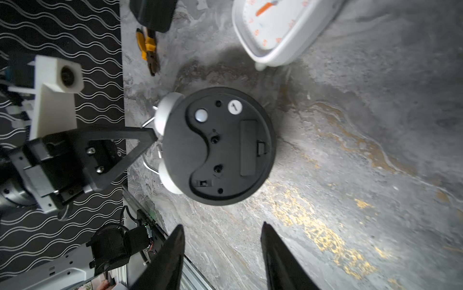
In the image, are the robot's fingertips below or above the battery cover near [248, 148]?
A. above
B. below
B

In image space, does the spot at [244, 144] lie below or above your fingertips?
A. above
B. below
A

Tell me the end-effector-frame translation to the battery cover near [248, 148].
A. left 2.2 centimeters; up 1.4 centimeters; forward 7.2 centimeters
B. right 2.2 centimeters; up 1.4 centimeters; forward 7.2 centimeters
B

